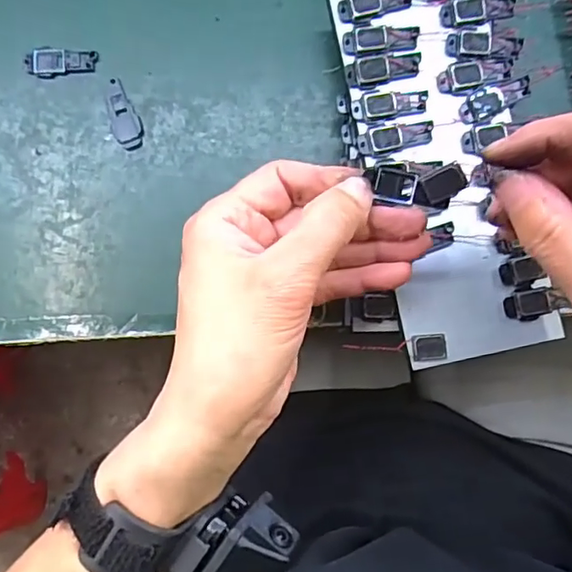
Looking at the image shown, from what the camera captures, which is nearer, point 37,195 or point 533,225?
point 533,225

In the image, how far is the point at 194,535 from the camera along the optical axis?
248mm

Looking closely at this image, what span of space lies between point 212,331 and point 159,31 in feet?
0.660

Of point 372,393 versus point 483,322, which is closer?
point 483,322

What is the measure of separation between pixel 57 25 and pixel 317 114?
0.157 metres

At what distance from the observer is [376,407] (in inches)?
16.36

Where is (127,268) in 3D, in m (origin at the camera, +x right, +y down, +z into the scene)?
(-0.089, -0.010, 0.310)

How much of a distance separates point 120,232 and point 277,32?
0.487 feet

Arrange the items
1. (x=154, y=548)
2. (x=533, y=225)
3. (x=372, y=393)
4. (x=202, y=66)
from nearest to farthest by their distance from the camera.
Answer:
(x=533, y=225)
(x=154, y=548)
(x=202, y=66)
(x=372, y=393)

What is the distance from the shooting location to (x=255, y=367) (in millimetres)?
210

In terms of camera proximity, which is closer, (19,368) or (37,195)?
(37,195)

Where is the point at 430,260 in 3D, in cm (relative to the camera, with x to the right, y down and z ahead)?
(7.5, -1.3, 28.6)

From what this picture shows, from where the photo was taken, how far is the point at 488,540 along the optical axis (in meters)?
0.298

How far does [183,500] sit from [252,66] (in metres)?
0.236

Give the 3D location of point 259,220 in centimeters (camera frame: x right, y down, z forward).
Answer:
(-1.1, -2.8, 23.3)

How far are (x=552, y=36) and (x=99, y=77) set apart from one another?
0.261m

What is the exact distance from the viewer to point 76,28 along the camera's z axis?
31.6 cm

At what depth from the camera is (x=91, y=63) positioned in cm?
31.5

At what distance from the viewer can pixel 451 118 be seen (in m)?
0.291

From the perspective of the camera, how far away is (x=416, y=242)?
238 mm

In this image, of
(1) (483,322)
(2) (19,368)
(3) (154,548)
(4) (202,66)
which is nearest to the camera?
(3) (154,548)

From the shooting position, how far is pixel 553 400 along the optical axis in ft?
1.261

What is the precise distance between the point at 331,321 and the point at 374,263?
7.1cm
